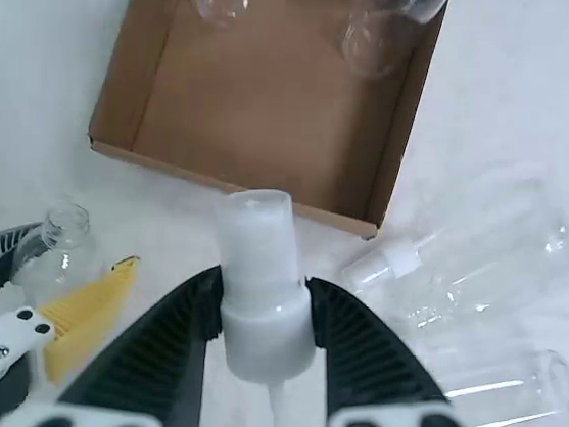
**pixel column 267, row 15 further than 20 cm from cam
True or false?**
True

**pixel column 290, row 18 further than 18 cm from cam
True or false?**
True

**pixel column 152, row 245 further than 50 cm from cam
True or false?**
False

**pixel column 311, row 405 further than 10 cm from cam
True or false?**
True

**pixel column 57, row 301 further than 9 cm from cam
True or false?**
True

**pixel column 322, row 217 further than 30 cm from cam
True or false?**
False

